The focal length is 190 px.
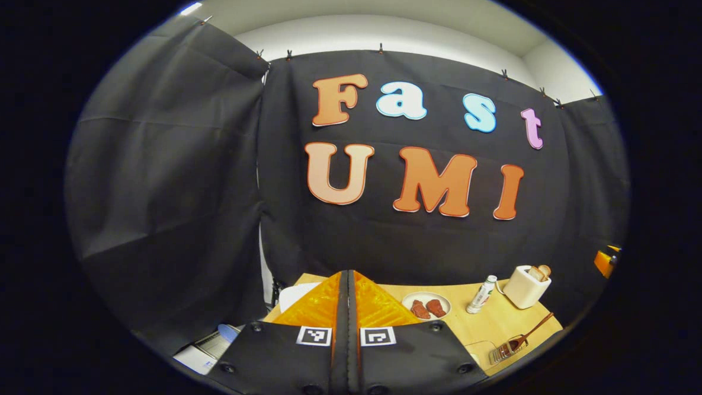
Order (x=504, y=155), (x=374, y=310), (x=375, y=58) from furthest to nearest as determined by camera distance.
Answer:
(x=375, y=58) > (x=504, y=155) > (x=374, y=310)

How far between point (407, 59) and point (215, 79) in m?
0.952

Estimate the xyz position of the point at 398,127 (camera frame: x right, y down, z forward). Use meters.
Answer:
(0.215, -0.350, 0.772)

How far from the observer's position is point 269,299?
1118 mm

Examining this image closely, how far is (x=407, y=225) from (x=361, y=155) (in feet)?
1.341

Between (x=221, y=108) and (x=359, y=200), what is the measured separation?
792mm

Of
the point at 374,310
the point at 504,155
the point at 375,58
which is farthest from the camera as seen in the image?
the point at 375,58

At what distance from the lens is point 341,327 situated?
0.072 metres

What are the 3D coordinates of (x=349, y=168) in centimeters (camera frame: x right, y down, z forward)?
(-0.8, -14.8, 83.4)

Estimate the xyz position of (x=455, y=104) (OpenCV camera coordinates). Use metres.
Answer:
(0.506, -0.504, 0.703)

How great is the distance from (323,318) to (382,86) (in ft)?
3.216

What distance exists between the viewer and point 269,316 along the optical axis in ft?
1.507

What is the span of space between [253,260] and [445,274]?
1034 millimetres

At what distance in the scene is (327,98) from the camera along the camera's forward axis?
0.811 metres

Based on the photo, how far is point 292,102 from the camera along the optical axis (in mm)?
867

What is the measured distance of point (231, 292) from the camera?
27.47 inches

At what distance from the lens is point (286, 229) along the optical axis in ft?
3.209

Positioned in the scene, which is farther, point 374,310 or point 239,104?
point 239,104

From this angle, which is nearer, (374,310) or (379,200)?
(374,310)

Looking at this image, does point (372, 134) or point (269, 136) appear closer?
point (372, 134)

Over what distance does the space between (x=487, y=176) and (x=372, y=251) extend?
68.5 cm

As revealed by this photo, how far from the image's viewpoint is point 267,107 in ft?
2.828

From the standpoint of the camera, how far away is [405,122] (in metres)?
0.765
